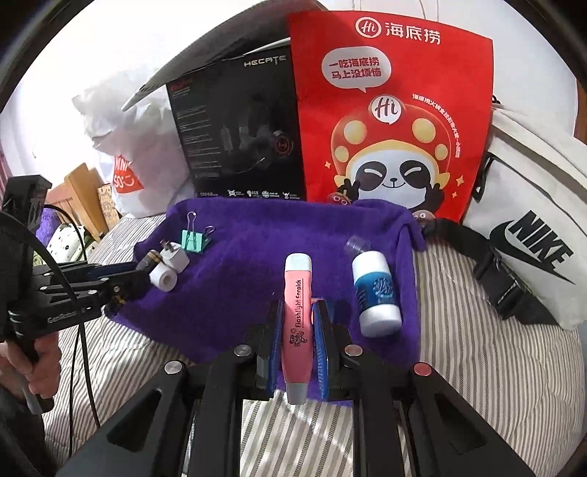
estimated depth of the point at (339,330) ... 0.094m
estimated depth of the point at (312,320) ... 0.112m
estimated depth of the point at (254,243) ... 0.282m
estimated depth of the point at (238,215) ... 0.308m
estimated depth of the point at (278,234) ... 0.289m
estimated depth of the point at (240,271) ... 0.252m
